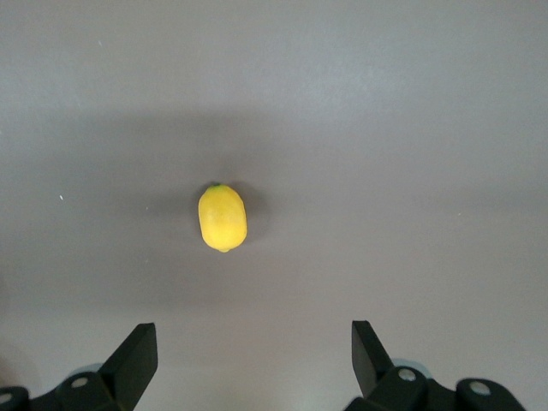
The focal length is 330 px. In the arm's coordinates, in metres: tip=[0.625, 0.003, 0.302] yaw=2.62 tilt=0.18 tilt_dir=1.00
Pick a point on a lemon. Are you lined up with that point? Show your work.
Lemon: at (221, 211)
Spot straight below the gripper: (267, 186)
Gap right in the picture ≈ -0.056 m
Gap up in the picture ≈ -0.017 m
Picture right, in the arm's axes = (cos(yaw), sin(yaw)) = (cos(2.62), sin(2.62)) = (-0.867, 0.498)
Picture up, in the arm's axes = (-sin(yaw), cos(yaw)) = (-0.498, -0.867)
Move = gap right * picture right + gap up * picture up = -0.056 * (-0.867, 0.498) + (-0.017) * (-0.498, -0.867) = (0.057, -0.013) m
Goal = tip + move = (0.625, 0.003) + (0.057, -0.013) = (0.682, -0.010) m
Length of the move = sqrt(0.057^2 + (-0.013)^2) = 0.058 m
Lined up (within 0.02 m)? 0.058 >= 0.02, so no
